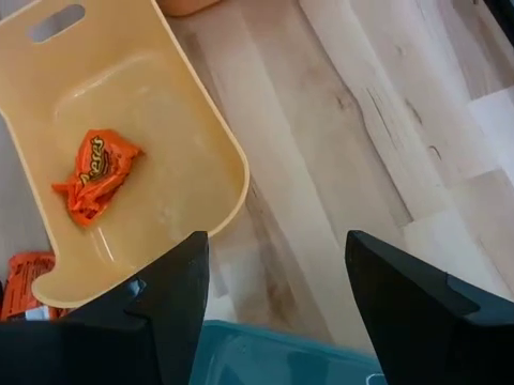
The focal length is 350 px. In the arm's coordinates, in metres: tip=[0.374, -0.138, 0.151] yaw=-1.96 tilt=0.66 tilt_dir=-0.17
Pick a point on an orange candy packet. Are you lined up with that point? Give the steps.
Orange candy packet: pixel (107, 154)
Going straight down, the gripper lands at: (302, 273)
Offset right in the image ~ -0.145 m
Offset up in the image ~ 0.088 m
Image right, in the arm's axes = (cos(yaw), sin(yaw)) = (cos(-1.96), sin(-1.96)) = (-0.379, -0.925)
Image up, in the arm's axes = (-sin(yaw), cos(yaw)) = (0.925, -0.379)
Move = offset right * image right + offset up * image up = -0.145 * (-0.379, -0.925) + 0.088 * (0.925, -0.379) = (0.136, 0.101) m
Goal = tip + move = (0.374, -0.138) + (0.136, 0.101) = (0.510, -0.037) m
Distance to move = sqrt(0.136**2 + 0.101**2) = 0.169 m
Lined up (within 0.02 m)? 0.169 >= 0.02, so no
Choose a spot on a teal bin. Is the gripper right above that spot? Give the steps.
Teal bin: pixel (247, 356)
Going straight down, the gripper lands at: (302, 273)
Offset right in the image ~ -0.040 m
Offset up in the image ~ -0.056 m
Image right, in the arm's axes = (cos(yaw), sin(yaw)) = (cos(-1.96), sin(-1.96)) = (-0.379, -0.925)
Image up, in the arm's axes = (-sin(yaw), cos(yaw)) = (0.925, -0.379)
Move = offset right * image right + offset up * image up = -0.040 * (-0.379, -0.925) + (-0.056) * (0.925, -0.379) = (-0.037, 0.058) m
Goal = tip + move = (0.374, -0.138) + (-0.037, 0.058) = (0.337, -0.080) m
Distance to move = sqrt((-0.037)**2 + 0.058**2) = 0.069 m
Lined up (within 0.02 m)? 0.069 >= 0.02, so no
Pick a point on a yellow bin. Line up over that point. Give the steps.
Yellow bin: pixel (104, 76)
Going straight down, the gripper lands at: (302, 273)
Offset right in the image ~ -0.166 m
Offset up in the image ~ 0.168 m
Image right, in the arm's axes = (cos(yaw), sin(yaw)) = (cos(-1.96), sin(-1.96)) = (-0.379, -0.925)
Image up, in the arm's axes = (-sin(yaw), cos(yaw)) = (0.925, -0.379)
Move = offset right * image right + offset up * image up = -0.166 * (-0.379, -0.925) + 0.168 * (0.925, -0.379) = (0.218, 0.090) m
Goal = tip + move = (0.374, -0.138) + (0.218, 0.090) = (0.592, -0.048) m
Distance to move = sqrt(0.218**2 + 0.090**2) = 0.236 m
Already lined up (within 0.02 m)? 0.236 >= 0.02, so no
